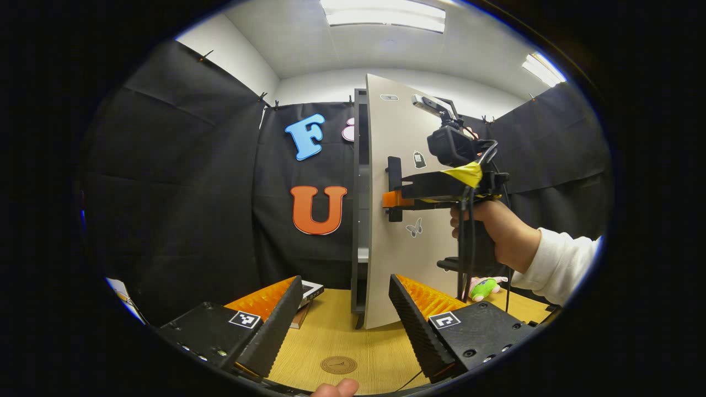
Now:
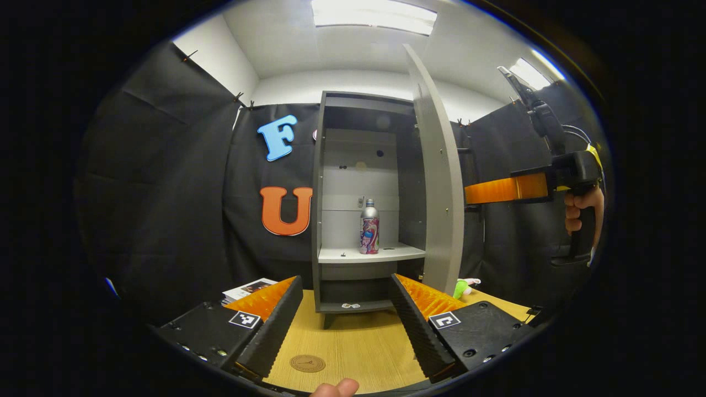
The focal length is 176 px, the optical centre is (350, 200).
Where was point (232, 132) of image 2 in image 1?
[259, 132]
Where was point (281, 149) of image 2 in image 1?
[310, 148]
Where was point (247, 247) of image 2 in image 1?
[278, 247]
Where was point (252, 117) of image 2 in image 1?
[278, 116]
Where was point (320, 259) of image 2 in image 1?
[359, 258]
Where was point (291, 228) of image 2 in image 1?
[323, 227]
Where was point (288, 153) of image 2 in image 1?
[318, 152]
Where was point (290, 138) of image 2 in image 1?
[319, 137]
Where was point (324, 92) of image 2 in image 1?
[356, 90]
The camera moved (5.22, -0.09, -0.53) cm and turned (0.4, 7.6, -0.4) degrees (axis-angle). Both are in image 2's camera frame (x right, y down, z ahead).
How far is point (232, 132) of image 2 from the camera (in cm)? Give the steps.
Match in image 1: (259, 132)
Lens distortion: too large to triangulate
Depth by eye ≈ 85.0 cm
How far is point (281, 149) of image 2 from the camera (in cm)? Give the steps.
Match in image 1: (310, 148)
Lens distortion: too large to triangulate
Depth by eye ≈ 94.0 cm
